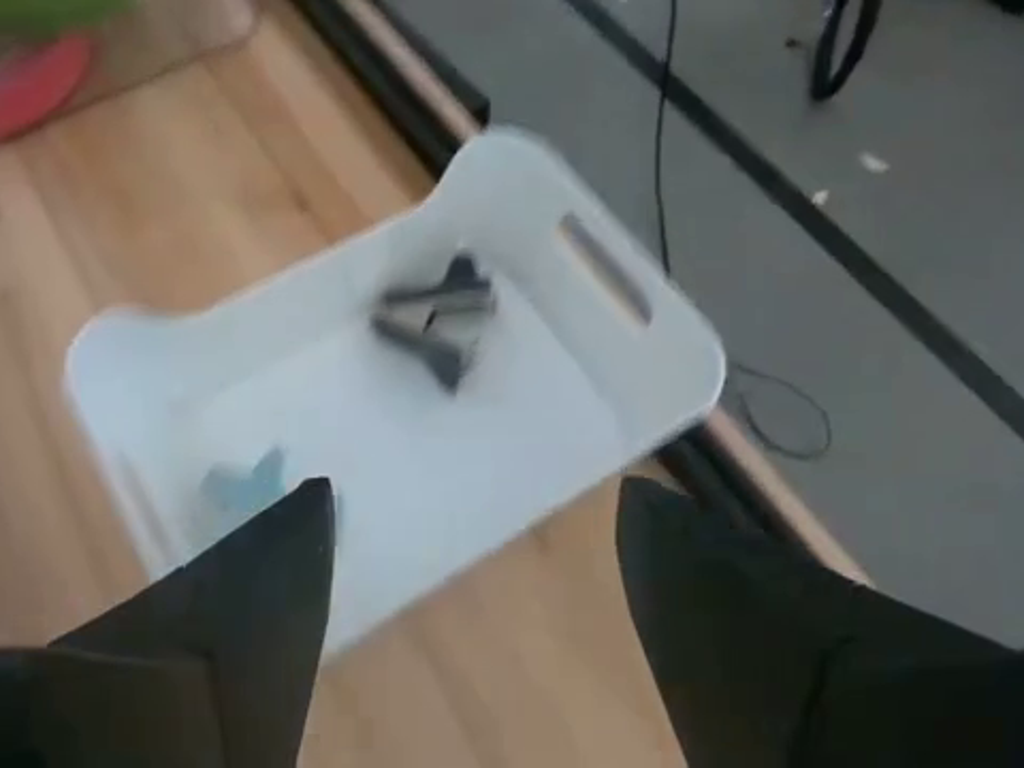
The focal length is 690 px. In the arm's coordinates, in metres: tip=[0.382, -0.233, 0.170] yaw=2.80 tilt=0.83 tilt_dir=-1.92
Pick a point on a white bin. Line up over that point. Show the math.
White bin: at (248, 380)
Spot straight below the gripper: (437, 646)
Error right in the image: about -0.084 m
Error up in the image: about 0.110 m
Image right, in the arm's axes = (cos(yaw), sin(yaw)) = (cos(2.80), sin(2.80)) = (-0.942, 0.335)
Image up, in the arm's axes = (-sin(yaw), cos(yaw)) = (-0.335, -0.942)
Move = error right * image right + error up * image up = -0.084 * (-0.942, 0.335) + 0.110 * (-0.335, -0.942) = (0.042, -0.132) m
Target = tip + move = (0.382, -0.233) + (0.042, -0.132) = (0.424, -0.365) m
Distance to move = sqrt(0.042^2 + (-0.132)^2) = 0.139 m
Already lined up (within 0.02 m)? 0.139 >= 0.02, so no
